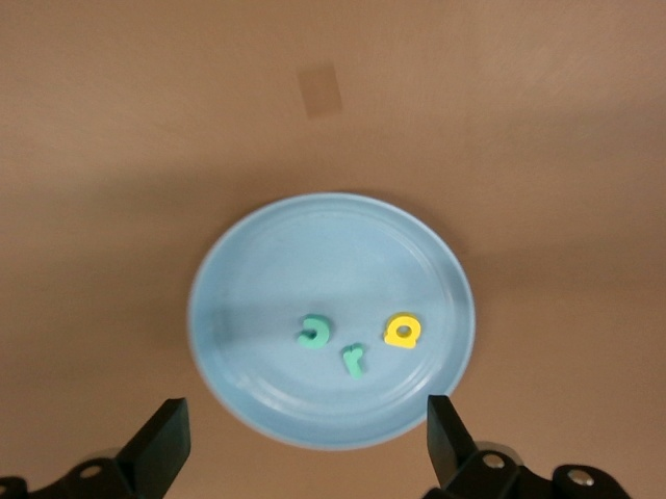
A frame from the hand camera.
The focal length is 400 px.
what correction lines the end effector up with the blue plate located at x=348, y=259? horizontal and vertical
A. right 0.7 inches / up 1.9 inches B. right 0.7 inches / down 1.9 inches
-> A
How far does the blue plate lie from the point of view of this shot?
A. 3.7 inches B. 5.4 inches C. 7.8 inches D. 11.3 inches
-> D
